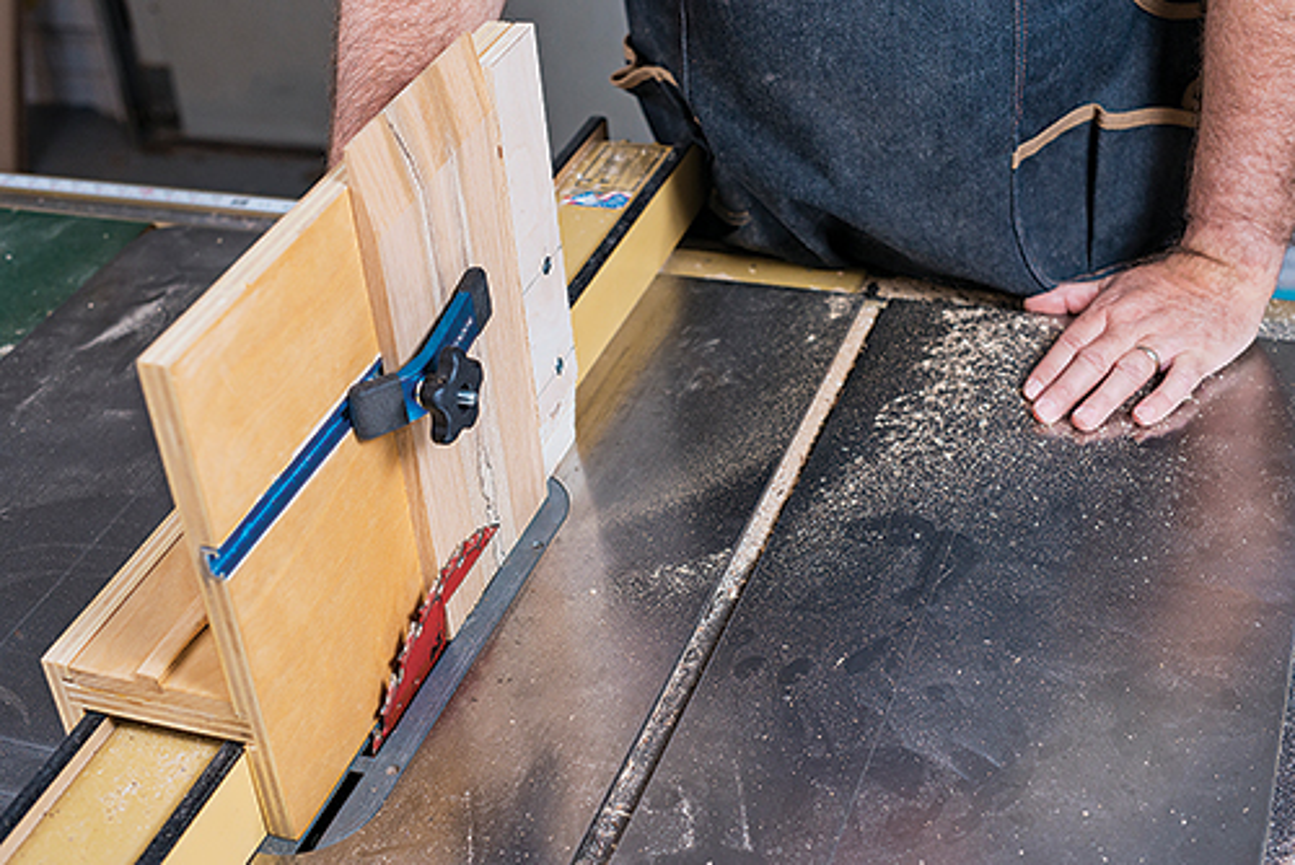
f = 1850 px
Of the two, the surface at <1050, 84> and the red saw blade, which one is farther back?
The surface at <1050, 84>.
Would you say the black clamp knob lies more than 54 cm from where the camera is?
Yes.
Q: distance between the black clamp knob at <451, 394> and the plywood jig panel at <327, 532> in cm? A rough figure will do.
About 9 cm.
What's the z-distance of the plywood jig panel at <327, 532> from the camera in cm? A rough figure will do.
About 88 cm.
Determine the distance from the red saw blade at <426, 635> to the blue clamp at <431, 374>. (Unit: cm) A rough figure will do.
About 15 cm.
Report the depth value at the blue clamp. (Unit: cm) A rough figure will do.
About 92 cm.
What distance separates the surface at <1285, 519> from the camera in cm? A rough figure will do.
About 106 cm.
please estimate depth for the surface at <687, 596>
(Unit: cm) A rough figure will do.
About 104 cm.
